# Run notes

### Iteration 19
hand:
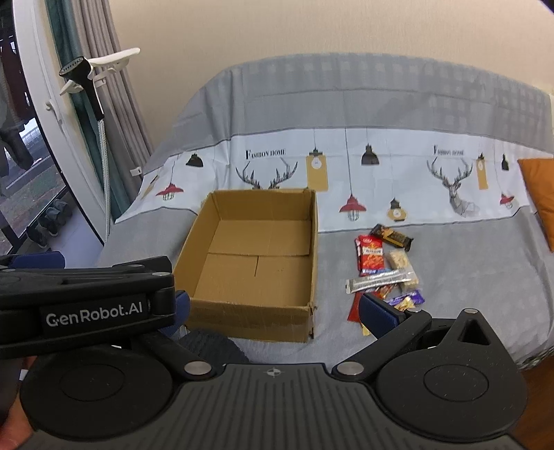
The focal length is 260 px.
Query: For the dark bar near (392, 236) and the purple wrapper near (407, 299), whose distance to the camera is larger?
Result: the dark bar
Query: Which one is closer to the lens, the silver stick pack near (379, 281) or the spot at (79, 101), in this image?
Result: the silver stick pack near (379, 281)

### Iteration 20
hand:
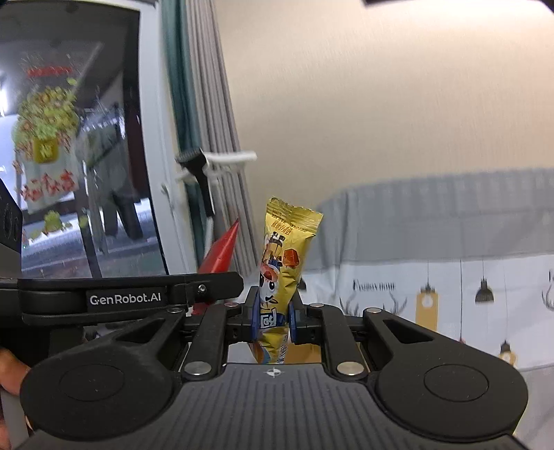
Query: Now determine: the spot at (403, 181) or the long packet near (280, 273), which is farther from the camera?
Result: the spot at (403, 181)

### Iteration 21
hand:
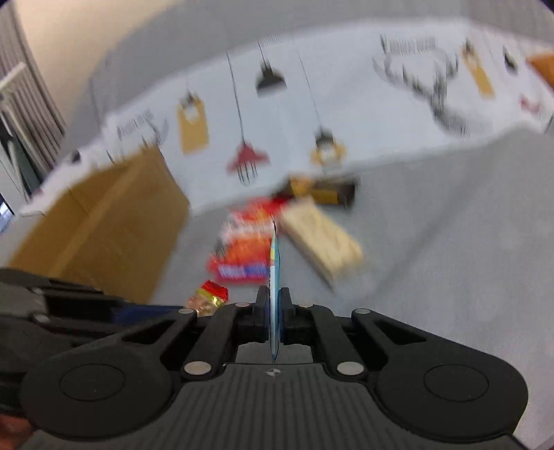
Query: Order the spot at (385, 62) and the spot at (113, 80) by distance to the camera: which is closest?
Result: the spot at (385, 62)
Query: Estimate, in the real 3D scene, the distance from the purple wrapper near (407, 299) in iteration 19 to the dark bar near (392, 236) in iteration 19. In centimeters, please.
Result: 20.9 centimeters
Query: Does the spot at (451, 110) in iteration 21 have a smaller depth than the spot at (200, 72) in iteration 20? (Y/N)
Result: Y
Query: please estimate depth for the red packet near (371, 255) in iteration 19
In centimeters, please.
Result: 62.4 centimeters
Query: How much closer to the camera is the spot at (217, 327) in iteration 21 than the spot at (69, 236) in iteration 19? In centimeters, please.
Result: 160.9 centimeters
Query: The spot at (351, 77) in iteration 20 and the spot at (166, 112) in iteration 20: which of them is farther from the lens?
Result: the spot at (166, 112) in iteration 20
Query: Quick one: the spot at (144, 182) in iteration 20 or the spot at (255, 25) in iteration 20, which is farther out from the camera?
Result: the spot at (144, 182) in iteration 20
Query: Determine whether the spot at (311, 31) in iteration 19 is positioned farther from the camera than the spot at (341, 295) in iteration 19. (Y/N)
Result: Y
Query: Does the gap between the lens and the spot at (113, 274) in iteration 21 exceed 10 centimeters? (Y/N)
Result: Y
